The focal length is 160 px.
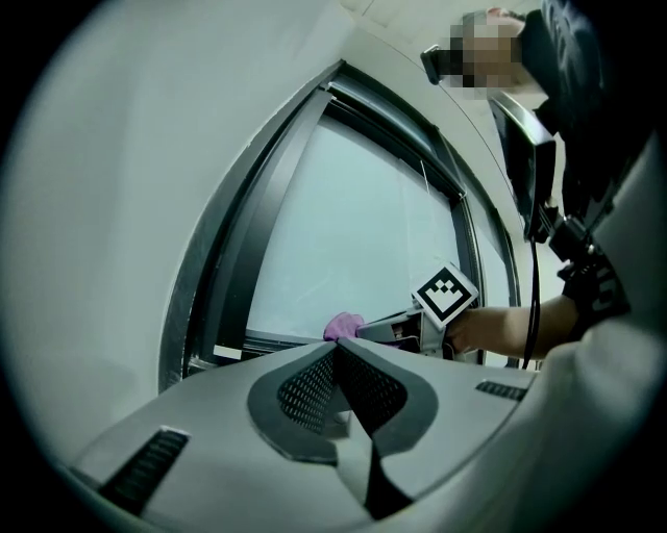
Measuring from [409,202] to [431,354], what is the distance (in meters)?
0.53

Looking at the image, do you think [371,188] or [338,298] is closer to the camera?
[338,298]

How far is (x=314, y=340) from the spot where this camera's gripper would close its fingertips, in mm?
209

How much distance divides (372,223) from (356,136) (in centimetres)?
37.8

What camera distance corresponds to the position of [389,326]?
0.725ft

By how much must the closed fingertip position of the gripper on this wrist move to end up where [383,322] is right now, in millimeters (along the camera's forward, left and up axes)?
(121, -67, -34)

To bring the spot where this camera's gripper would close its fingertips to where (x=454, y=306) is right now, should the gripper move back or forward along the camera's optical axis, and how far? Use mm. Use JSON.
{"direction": "forward", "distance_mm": 54}

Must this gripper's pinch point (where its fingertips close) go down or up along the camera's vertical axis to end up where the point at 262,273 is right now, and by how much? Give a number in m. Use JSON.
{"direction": "up", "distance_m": 0.041}

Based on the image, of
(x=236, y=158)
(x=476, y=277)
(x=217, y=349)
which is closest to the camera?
(x=217, y=349)

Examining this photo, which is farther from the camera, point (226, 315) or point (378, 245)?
point (378, 245)

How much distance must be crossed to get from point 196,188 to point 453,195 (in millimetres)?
1030

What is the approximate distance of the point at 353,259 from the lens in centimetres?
37.1

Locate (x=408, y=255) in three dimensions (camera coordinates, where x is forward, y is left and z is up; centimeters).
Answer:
(46.5, -23.0, 3.4)

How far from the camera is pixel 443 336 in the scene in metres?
0.17

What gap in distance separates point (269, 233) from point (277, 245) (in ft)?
0.30

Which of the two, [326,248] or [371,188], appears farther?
[371,188]

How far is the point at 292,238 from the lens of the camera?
31.5 centimetres

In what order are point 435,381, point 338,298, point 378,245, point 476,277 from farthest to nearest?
point 476,277 > point 378,245 > point 338,298 > point 435,381

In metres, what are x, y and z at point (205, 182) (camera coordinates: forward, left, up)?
(0.168, 0.180, 0.118)

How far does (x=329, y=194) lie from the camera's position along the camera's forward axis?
38.1 cm

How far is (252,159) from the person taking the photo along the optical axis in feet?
0.69

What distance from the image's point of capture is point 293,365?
73 mm

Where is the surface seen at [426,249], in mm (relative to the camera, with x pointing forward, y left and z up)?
(524, -335, 62)

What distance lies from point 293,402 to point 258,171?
305mm

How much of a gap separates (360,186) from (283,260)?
0.32 m

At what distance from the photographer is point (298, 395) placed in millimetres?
66

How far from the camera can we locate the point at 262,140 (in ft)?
0.73
